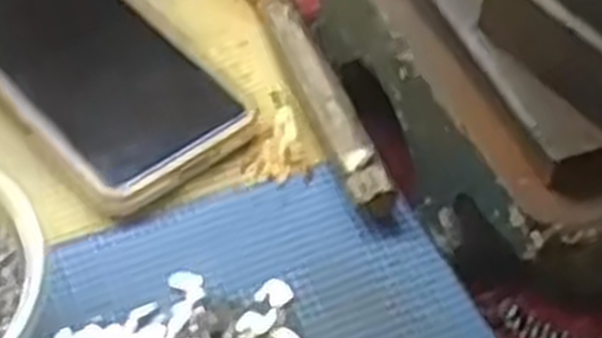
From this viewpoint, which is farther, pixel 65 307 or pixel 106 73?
pixel 106 73

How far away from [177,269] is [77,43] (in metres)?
0.117

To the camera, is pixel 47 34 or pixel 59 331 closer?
pixel 59 331

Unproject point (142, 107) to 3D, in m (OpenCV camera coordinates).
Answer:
(-0.064, -0.025, 0.439)

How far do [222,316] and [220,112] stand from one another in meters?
0.093

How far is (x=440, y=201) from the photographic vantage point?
403 millimetres

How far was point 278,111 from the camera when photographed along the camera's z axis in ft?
1.469

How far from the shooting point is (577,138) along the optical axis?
35.1 cm

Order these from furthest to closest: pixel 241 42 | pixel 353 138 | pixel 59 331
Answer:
pixel 241 42 → pixel 353 138 → pixel 59 331

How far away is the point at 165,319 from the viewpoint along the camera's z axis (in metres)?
0.381

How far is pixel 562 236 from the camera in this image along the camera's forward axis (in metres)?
0.344

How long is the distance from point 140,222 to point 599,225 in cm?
17.1

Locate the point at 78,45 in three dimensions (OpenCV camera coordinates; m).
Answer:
(-0.093, -0.052, 0.456)

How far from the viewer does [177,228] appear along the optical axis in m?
0.415

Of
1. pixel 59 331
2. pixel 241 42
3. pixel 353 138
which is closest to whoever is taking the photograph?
pixel 59 331

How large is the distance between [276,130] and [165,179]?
51mm

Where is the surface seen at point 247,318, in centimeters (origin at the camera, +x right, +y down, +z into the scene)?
(-1.9, 5.2, 38.2)

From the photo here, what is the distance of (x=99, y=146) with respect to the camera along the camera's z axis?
0.426m

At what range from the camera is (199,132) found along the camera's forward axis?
0.432 m

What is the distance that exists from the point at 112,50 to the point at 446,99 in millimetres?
153

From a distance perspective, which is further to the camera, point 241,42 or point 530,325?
point 241,42

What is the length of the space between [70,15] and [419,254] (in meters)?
0.181

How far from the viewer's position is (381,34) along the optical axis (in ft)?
1.328
